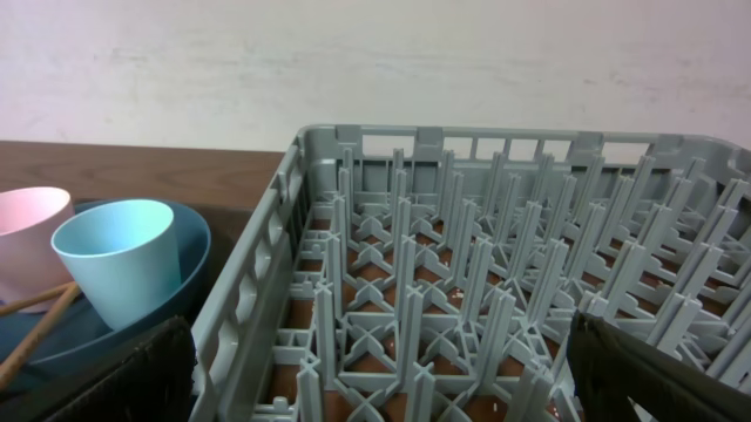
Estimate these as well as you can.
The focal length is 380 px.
If the robot turned its wrist camera as little as possible so that the pink cup ended up dead centre, would it turn right or left? left
Should a centred tool travel towards or away from the left side of the frame to grab the pink cup? towards
